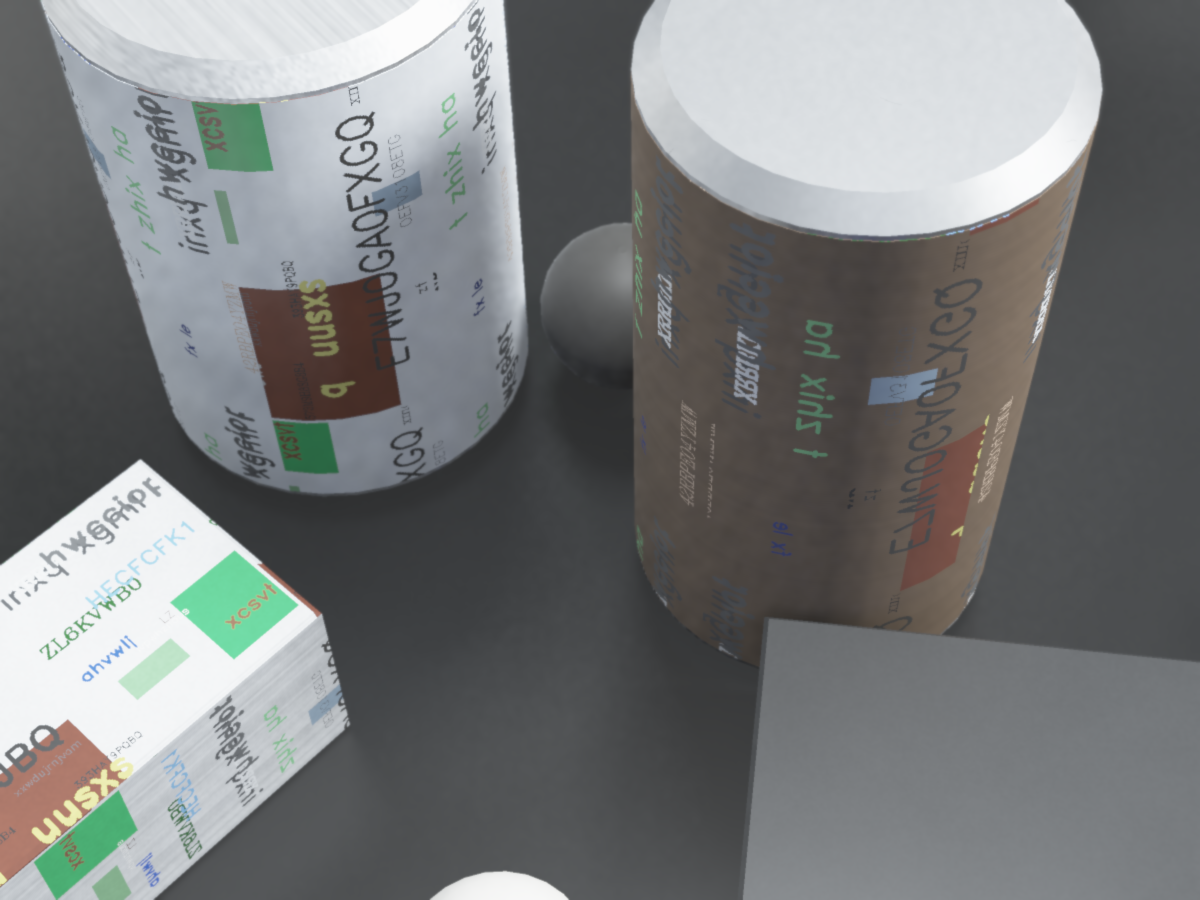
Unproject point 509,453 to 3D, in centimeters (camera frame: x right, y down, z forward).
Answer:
(-1.8, 0.1, 37.7)

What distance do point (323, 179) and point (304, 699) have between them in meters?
0.088

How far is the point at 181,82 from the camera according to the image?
0.286 meters

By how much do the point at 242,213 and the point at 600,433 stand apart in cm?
10.0

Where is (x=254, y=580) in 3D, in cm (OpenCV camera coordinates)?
(-5.7, 2.2, 31.4)

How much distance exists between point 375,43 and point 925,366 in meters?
0.096

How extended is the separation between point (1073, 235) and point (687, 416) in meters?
0.148

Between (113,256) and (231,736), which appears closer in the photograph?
(231,736)

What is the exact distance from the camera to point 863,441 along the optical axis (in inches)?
11.22

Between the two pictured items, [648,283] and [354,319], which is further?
[354,319]

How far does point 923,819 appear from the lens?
300 millimetres

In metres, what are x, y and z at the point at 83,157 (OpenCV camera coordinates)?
(-0.117, -0.066, 0.430)

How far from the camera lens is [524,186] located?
422mm

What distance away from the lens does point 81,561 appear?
31.7 cm

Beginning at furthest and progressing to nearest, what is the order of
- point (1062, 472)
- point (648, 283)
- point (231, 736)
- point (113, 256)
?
1. point (113, 256)
2. point (1062, 472)
3. point (231, 736)
4. point (648, 283)

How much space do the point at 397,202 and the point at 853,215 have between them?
0.299ft

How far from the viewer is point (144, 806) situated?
0.302 metres

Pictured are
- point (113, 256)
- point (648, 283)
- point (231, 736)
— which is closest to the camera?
point (648, 283)

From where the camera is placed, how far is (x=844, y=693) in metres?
0.314

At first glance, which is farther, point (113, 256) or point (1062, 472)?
point (113, 256)

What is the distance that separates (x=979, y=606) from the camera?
1.161ft

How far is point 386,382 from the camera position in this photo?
13.52 inches

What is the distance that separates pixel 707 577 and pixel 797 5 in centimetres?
10.3
